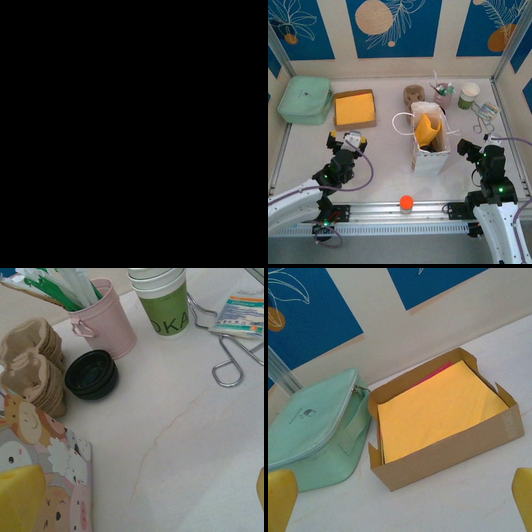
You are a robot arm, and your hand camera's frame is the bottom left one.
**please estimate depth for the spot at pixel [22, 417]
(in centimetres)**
21.4 centimetres

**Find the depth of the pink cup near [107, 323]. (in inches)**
14.4 inches

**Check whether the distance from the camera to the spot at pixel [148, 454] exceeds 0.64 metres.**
No

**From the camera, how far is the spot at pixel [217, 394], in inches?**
11.9 inches

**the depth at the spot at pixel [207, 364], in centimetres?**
33.7 centimetres

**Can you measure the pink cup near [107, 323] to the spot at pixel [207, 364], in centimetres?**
17.7 centimetres

